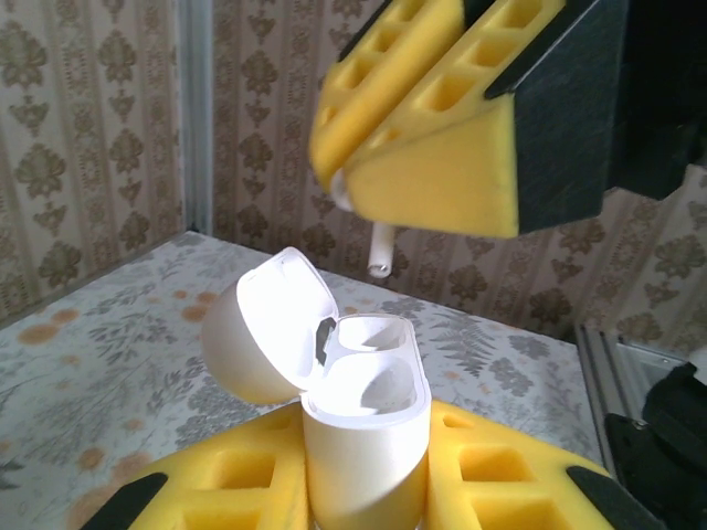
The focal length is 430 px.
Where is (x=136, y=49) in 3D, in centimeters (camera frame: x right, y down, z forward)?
(-32.8, -32.2, 63.2)

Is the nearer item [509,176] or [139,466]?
[509,176]

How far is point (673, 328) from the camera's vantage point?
0.667 meters

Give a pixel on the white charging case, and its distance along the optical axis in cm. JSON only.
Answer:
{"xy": [365, 432], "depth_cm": 6.1}

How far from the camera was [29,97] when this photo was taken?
1.670 ft

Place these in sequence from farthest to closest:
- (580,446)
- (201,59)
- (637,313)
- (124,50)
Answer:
1. (201,59)
2. (637,313)
3. (124,50)
4. (580,446)

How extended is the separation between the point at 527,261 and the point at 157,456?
0.583m

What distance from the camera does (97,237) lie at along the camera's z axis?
66.1cm

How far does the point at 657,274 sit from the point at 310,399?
0.735 m

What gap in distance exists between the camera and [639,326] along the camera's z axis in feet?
2.242

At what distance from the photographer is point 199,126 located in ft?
2.538

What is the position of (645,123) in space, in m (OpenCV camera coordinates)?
(0.076, -0.038, 0.112)

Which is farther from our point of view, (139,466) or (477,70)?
(139,466)

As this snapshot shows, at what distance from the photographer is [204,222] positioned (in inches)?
33.86

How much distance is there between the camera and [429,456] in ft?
0.230

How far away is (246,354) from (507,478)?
0.049m

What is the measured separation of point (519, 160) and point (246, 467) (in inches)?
3.06

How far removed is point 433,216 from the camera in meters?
0.097
